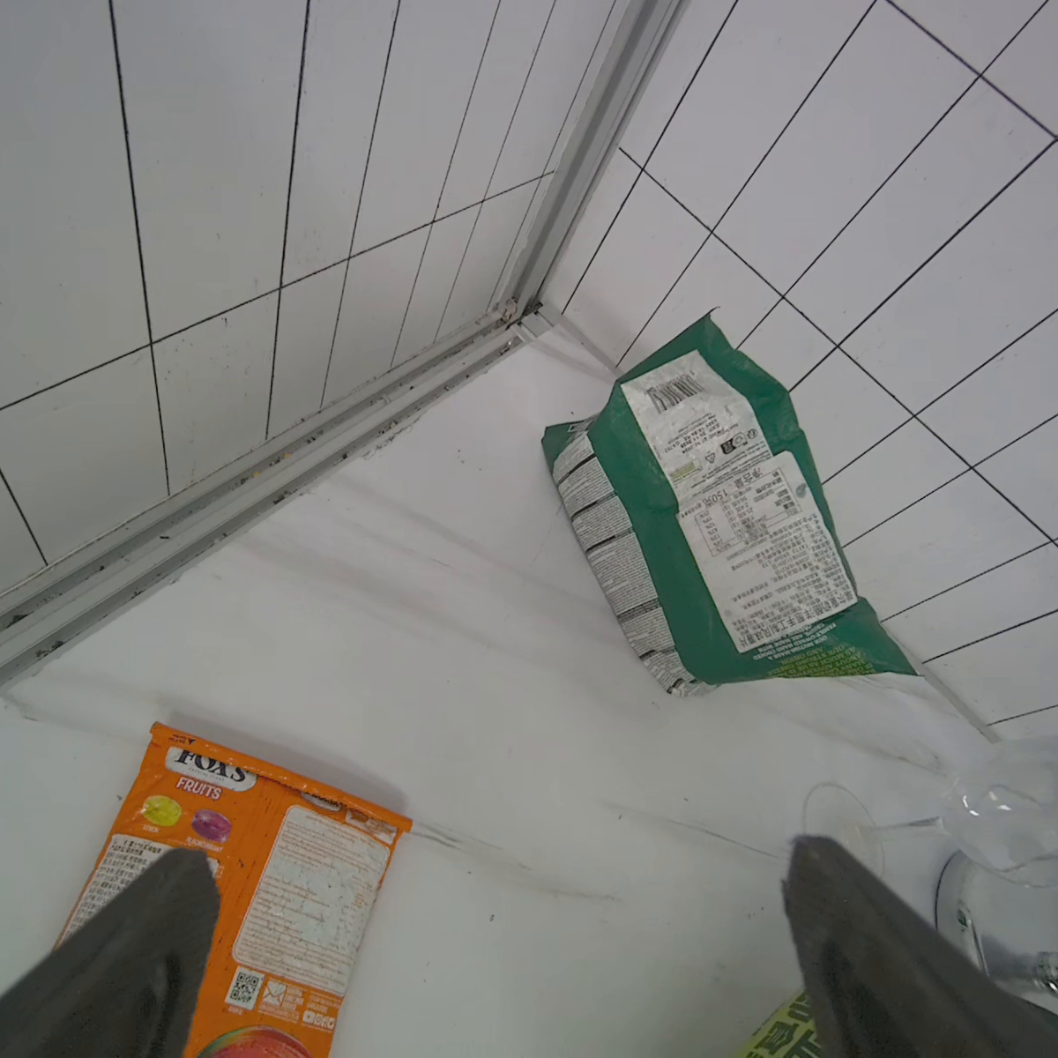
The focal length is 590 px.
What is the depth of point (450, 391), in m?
0.49
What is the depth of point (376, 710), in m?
0.35
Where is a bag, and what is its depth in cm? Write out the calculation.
Location: (690, 490)
Endpoints: (602, 589), (821, 489)
Size in the image = sqrt((821 - 602)^2 + (589 - 489)^2) = 241 px
True size ≈ 14.7 cm
Depth = focal length * true size / size in the image = 590 * 14.7 / 241 = 36.0 cm
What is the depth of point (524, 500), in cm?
45.9
